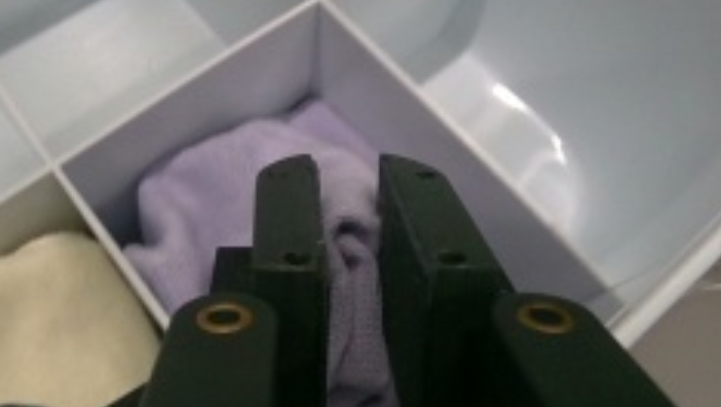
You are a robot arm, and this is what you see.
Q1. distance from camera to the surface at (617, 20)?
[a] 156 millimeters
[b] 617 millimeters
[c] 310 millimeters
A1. a

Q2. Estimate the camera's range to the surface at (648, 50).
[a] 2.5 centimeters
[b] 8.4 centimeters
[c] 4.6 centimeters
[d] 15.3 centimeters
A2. d

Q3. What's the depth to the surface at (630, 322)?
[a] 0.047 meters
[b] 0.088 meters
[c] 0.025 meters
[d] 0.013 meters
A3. b

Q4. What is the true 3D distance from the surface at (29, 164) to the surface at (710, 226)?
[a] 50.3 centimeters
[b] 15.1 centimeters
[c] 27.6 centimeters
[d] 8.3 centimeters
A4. b

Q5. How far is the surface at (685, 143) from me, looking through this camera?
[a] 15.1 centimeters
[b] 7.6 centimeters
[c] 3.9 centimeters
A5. a

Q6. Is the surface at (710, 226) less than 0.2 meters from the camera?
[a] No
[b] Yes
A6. b

